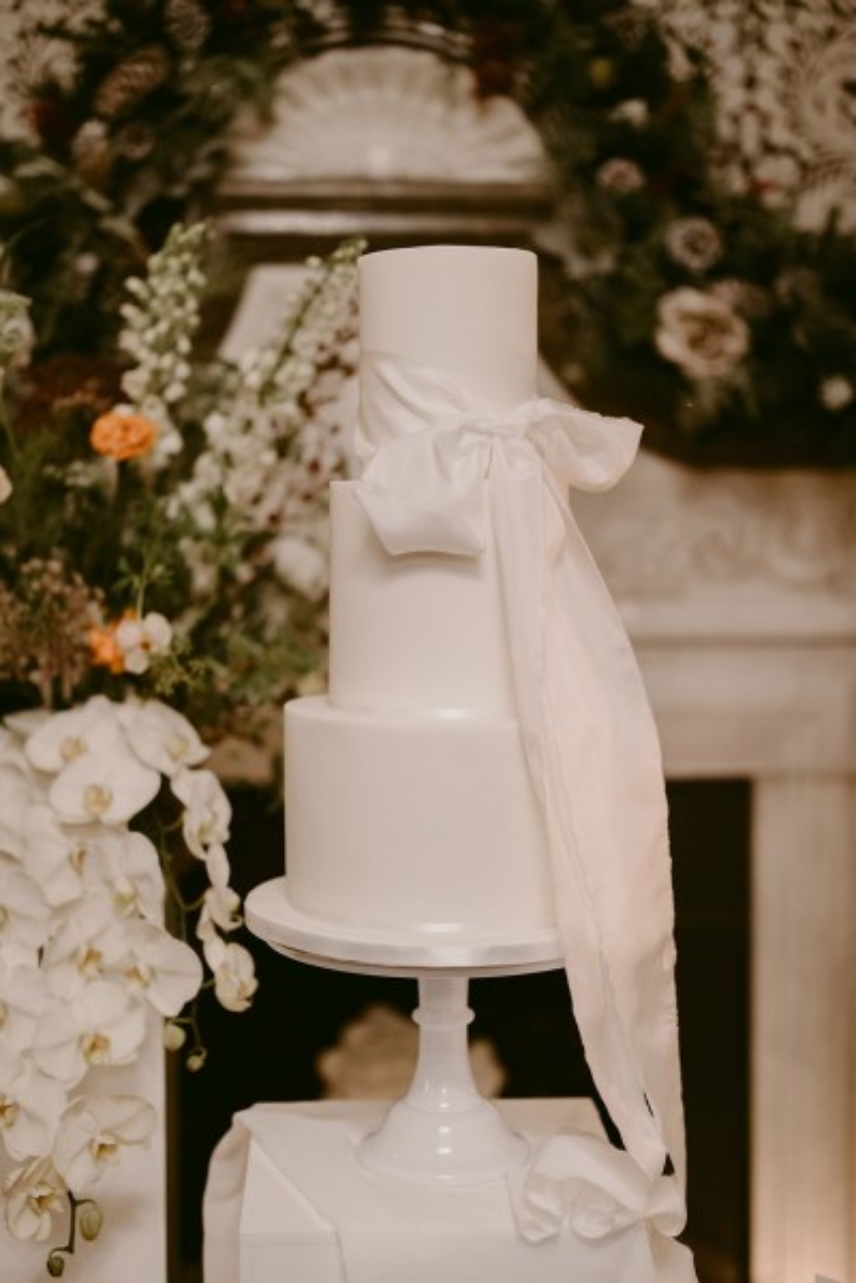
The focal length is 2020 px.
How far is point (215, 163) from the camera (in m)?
2.39
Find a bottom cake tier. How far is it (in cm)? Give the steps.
Pixel: (411, 820)
Edges: (285, 770), (548, 871)
Span in the image = sqrt((548 - 285)^2 + (871 - 770)^2) = 282 px
True span ≈ 23.0 cm
Distance from the camera = focal length * true span / span in the image = 2020 * 23.0 / 282 = 164.8 cm
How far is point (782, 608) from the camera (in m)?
2.47
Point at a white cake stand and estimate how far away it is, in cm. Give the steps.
Pixel: (441, 1018)
Edges: (281, 877), (497, 1177)
Span in the image = sqrt((497 - 281)^2 + (1177 - 877)^2) = 370 px
True span ≈ 32.0 cm
Distance from the camera = focal length * true span / span in the image = 2020 * 32.0 / 370 = 174.7 cm
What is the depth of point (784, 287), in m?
2.39
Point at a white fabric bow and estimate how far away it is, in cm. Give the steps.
Pixel: (557, 706)
Edges: (435, 373), (679, 1226)
Span in the image = sqrt((679 - 435)^2 + (1226 - 373)^2) = 887 px
True span ≈ 73.9 cm
Distance from the camera = focal length * true span / span in the image = 2020 * 73.9 / 887 = 168.3 cm
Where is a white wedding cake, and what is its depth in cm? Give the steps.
Pixel: (420, 651)
Edges: (407, 926), (446, 246)
Span in the image = sqrt((446 - 407)^2 + (926 - 246)^2) = 681 px
True span ≈ 56.6 cm
Distance from the camera = focal length * true span / span in the image = 2020 * 56.6 / 681 = 167.9 cm
